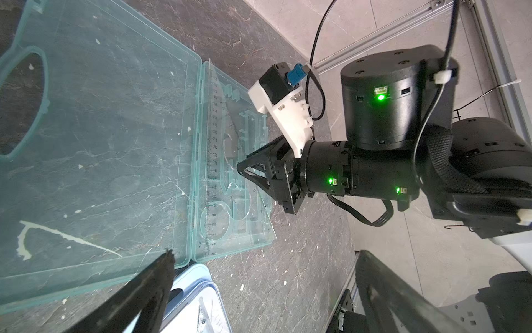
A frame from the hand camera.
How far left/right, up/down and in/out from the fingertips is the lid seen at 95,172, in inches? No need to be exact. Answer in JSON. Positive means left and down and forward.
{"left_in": 6, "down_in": 0, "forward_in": 3}

